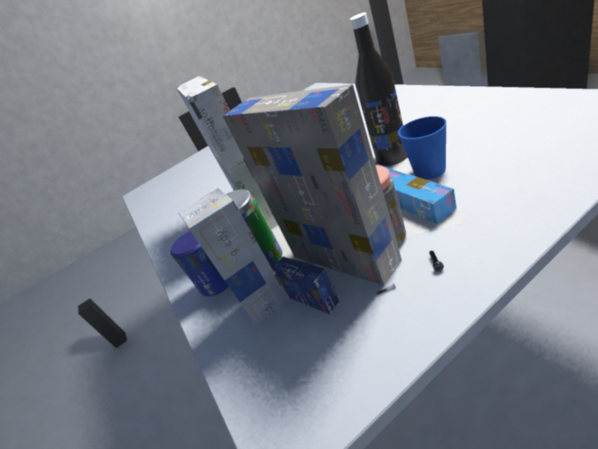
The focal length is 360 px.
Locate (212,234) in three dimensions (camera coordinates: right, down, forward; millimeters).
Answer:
(-115, 13, 474)

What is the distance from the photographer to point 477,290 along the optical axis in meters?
0.470

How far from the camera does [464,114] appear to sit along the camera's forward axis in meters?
0.855

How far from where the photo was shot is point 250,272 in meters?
0.525

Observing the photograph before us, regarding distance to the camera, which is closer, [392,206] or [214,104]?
[392,206]

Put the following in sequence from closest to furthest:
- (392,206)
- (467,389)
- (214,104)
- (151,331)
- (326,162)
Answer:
1. (326,162)
2. (392,206)
3. (214,104)
4. (467,389)
5. (151,331)

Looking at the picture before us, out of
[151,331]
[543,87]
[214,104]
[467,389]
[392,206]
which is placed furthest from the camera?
[151,331]

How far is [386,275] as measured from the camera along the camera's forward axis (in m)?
0.532

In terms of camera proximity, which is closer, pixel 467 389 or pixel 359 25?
pixel 359 25

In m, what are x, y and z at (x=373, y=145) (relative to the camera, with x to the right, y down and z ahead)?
(0.165, -0.175, 0.791)

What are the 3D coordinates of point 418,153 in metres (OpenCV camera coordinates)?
(0.222, -0.133, 0.665)

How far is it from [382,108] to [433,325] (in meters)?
0.449

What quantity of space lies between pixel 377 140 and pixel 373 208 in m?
0.340

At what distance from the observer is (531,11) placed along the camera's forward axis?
1.314m

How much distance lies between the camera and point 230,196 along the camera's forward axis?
24.68 inches

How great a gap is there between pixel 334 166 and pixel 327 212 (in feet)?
0.293

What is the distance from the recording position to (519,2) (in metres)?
1.291

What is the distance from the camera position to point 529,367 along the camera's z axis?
1.157 m

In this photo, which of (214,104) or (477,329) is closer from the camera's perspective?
(477,329)

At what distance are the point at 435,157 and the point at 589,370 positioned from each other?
95.0 centimetres

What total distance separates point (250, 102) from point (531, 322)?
50.43 inches

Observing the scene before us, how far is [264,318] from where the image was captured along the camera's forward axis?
1.868 feet

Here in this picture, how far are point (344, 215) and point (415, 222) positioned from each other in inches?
7.76
